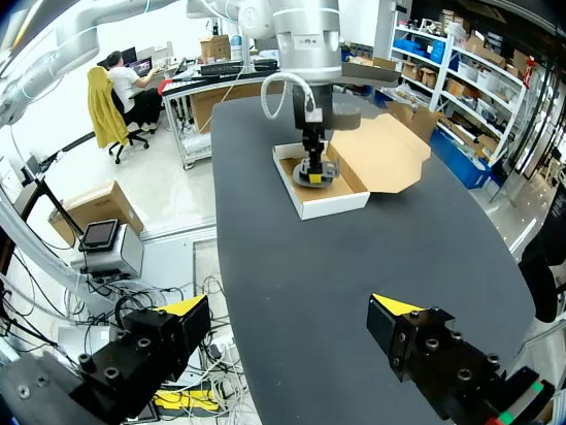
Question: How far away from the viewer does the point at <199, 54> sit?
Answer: 226.3 centimetres.

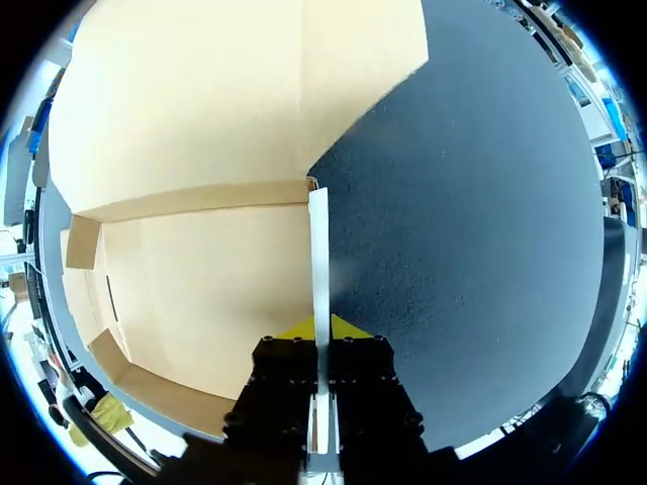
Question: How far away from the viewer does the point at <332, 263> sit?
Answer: 11.5 centimetres.

